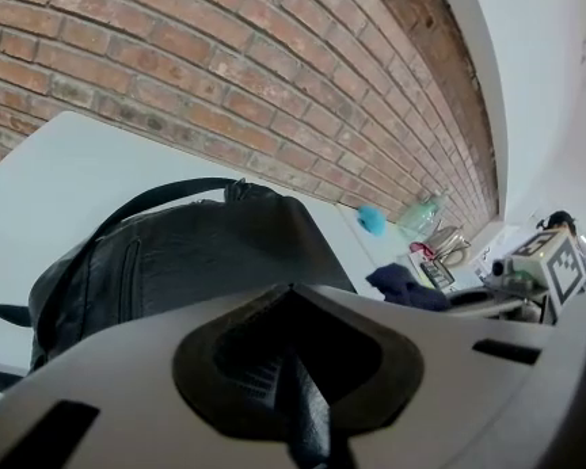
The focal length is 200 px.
What's the z-distance of point (224, 216) from the camera? Use a full sentence.
Answer: From the viewpoint of this photo, point (224, 216) is 20.9 cm away.
Compare the depth of point (357, 125) and point (115, 194). Which is farther? Use a full sentence.
Answer: Given point (357, 125) and point (115, 194), the farther one from the lens is point (357, 125).
If I'm looking through this camera, how far away is point (354, 178)? Use a full sentence.
Answer: The camera sees point (354, 178) at a depth of 66.1 cm.
So how far away from us is point (225, 182) in this picture? Use a full sentence.
Answer: Point (225, 182) sits 40.6 cm from the camera.
